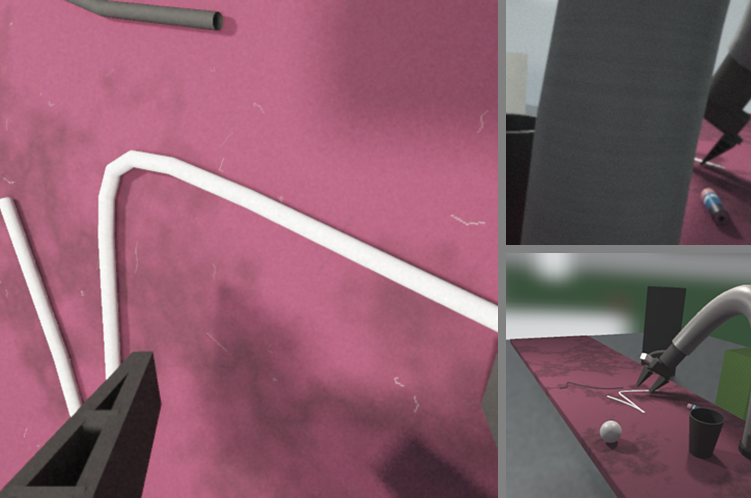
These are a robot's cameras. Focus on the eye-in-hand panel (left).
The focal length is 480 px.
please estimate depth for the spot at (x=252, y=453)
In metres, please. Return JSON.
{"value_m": 0.140}

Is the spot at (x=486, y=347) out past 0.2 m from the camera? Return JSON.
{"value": false}

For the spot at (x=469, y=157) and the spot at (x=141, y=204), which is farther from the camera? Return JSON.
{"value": "spot at (x=141, y=204)"}

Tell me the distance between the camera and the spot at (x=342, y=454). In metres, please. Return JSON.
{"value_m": 0.123}

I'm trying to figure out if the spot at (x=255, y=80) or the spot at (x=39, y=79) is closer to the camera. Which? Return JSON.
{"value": "spot at (x=255, y=80)"}

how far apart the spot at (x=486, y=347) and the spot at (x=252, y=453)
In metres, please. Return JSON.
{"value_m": 0.074}

